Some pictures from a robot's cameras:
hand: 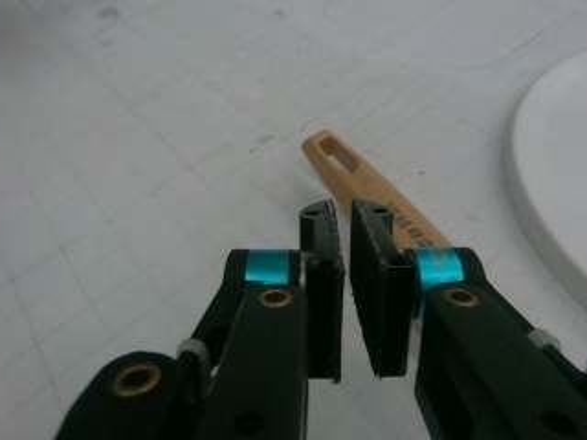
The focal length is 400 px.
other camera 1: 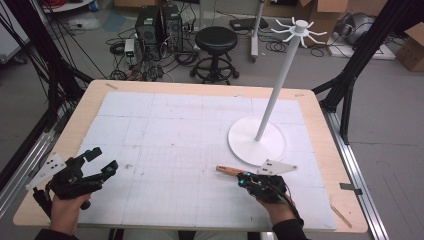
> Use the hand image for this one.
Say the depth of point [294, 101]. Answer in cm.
22.0
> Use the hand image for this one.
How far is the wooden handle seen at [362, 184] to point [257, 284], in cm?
8.5
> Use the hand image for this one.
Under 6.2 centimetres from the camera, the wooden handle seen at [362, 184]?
no
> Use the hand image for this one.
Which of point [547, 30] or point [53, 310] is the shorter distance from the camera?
point [53, 310]
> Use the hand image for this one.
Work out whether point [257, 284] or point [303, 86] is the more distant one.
point [303, 86]
